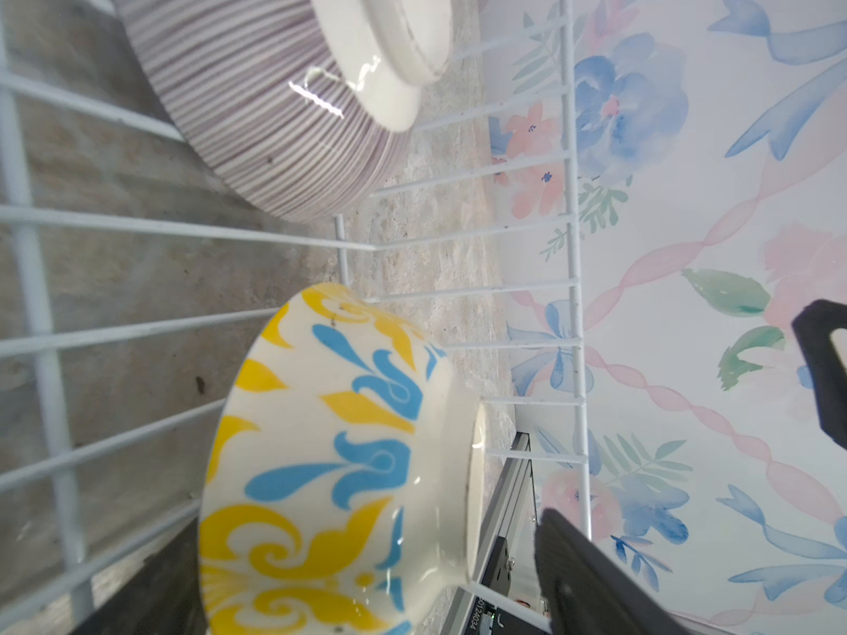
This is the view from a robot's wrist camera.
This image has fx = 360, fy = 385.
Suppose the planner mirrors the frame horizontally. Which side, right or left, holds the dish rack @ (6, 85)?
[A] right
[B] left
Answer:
A
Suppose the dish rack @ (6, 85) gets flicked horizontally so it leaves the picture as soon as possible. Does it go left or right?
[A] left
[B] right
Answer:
A
